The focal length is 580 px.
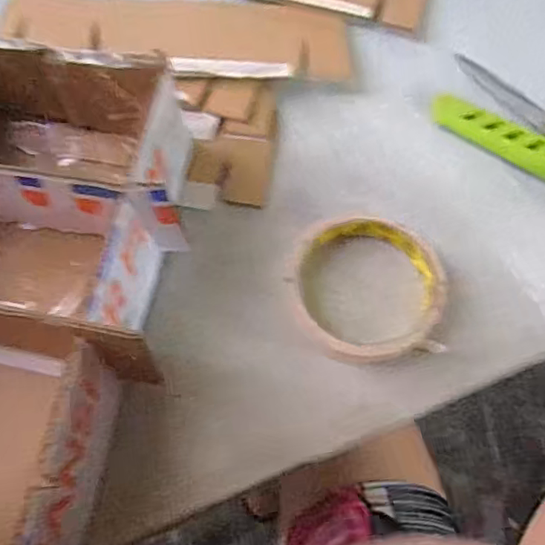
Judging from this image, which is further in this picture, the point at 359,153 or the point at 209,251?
the point at 359,153

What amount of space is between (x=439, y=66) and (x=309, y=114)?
102mm

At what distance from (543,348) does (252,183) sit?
0.205 metres

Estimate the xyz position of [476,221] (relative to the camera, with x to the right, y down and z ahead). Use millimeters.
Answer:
(130, -32, 384)

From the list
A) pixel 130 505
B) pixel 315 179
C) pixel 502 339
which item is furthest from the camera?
pixel 315 179

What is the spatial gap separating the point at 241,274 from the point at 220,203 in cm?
5.3

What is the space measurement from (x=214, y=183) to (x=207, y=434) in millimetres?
162

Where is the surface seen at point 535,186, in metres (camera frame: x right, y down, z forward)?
(0.165, -0.053, 0.381)

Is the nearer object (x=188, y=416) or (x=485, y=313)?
(x=188, y=416)

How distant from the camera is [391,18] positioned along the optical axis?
0.444 m

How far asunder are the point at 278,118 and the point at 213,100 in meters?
0.046

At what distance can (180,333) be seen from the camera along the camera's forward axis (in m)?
0.345

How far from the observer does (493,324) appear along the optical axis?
0.363 m

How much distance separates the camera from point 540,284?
0.366 m

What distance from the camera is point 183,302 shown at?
0.353 metres

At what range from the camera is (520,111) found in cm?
40.7

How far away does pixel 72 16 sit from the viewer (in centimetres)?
42.1

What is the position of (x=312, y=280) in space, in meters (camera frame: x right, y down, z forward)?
(0.024, 0.005, 0.368)

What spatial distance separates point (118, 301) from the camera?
1.000 ft

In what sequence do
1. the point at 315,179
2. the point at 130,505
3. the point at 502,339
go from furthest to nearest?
the point at 315,179 → the point at 502,339 → the point at 130,505

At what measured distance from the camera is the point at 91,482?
0.976ft

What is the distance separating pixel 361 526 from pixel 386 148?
1.042ft

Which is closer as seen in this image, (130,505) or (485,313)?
(130,505)
